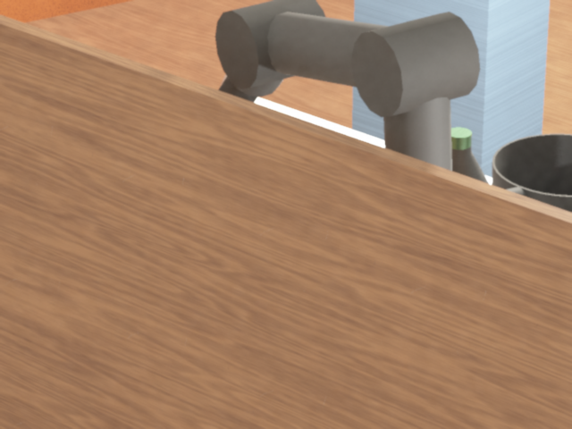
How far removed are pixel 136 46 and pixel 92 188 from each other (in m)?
3.138

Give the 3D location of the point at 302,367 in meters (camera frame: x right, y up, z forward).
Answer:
(0.019, -0.175, 2.670)

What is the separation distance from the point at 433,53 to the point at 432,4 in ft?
5.297

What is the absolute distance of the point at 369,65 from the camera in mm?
2526

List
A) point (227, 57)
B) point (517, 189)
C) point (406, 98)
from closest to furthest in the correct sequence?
point (406, 98), point (227, 57), point (517, 189)

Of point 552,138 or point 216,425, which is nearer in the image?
point 216,425

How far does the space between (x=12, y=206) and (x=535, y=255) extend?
0.795 m

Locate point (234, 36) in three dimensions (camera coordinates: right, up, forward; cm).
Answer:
(-6.1, 21.0, 276.0)

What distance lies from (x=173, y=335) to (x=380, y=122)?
1.545m

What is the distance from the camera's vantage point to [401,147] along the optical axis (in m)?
2.548

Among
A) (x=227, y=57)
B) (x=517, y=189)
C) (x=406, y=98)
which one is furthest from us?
(x=517, y=189)

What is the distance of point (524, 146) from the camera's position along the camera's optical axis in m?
3.285

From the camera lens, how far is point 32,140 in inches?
111.85

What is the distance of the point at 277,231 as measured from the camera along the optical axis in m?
2.618

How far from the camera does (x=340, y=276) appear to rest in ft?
8.459

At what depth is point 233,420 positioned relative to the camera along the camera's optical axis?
9.120 ft

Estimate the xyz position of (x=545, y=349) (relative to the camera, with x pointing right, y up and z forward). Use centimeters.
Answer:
(26.8, -14.0, 242.0)

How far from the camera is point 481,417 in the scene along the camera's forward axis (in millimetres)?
2514

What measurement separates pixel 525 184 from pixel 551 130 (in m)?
2.176

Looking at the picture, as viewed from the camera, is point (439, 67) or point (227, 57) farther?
point (227, 57)

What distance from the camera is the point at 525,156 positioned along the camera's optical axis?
3294mm

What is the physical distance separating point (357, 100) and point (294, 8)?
1536 mm
